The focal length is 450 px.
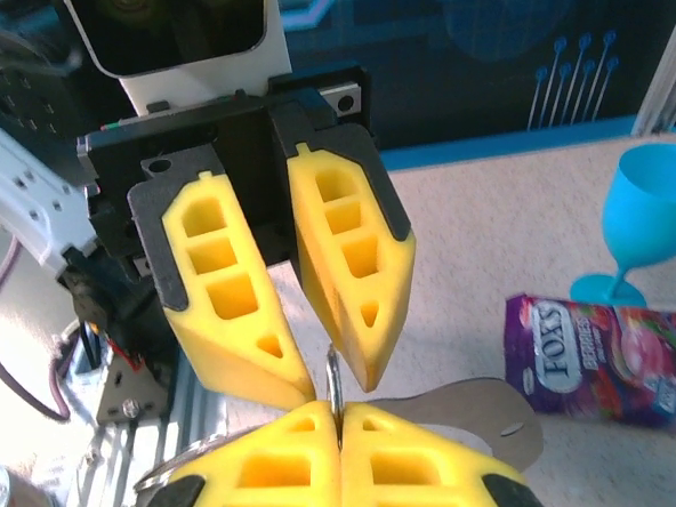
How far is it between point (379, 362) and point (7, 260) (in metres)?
0.395

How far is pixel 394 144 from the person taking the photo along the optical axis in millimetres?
732

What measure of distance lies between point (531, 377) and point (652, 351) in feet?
0.355

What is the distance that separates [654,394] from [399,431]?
39.9 cm

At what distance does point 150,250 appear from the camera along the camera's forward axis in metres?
0.110

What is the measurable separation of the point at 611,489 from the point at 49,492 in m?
0.468

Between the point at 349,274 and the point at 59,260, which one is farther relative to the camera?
the point at 59,260

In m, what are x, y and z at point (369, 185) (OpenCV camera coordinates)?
(0.009, -0.019, 0.125)

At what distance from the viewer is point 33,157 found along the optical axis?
361mm

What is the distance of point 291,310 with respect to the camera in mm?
502

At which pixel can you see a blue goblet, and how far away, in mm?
(642, 216), 356 mm

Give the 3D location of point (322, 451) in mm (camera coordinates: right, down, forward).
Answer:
(-2, 31, 69)

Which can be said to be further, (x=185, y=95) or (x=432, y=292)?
(x=432, y=292)

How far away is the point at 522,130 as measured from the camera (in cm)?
74.6

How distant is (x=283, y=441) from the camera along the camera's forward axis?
0.238 ft

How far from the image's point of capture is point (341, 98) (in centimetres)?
15.8

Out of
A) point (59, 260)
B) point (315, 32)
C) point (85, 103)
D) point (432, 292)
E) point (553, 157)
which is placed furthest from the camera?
point (553, 157)

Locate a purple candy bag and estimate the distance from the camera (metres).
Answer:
[608, 365], 0.390 metres

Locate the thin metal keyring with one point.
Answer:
[334, 377]

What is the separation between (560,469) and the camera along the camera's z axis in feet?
1.186
